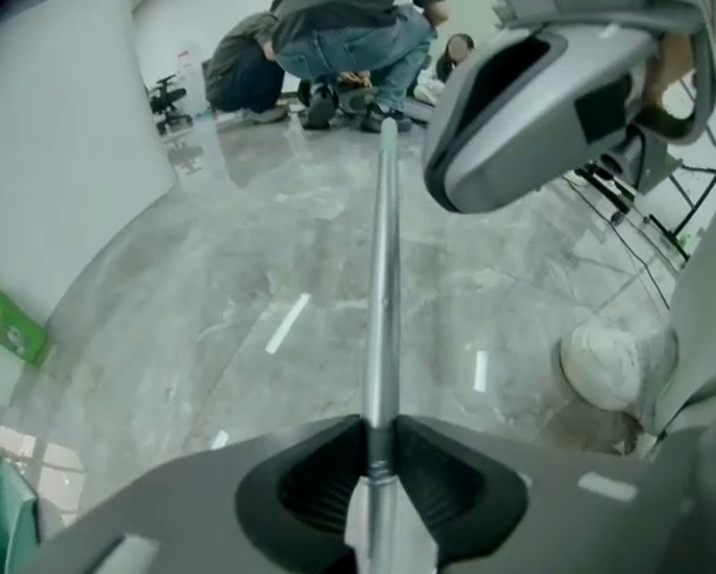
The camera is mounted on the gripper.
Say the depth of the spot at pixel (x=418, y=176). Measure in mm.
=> 470 millimeters
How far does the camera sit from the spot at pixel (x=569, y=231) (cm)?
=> 37.9 centimeters
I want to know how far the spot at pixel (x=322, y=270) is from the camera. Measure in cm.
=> 26.1 centimeters
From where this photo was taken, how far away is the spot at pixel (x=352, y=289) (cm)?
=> 24.3 centimeters
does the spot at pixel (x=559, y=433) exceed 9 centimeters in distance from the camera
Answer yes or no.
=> yes
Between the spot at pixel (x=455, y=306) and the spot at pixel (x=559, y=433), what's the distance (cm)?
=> 18.2 centimeters
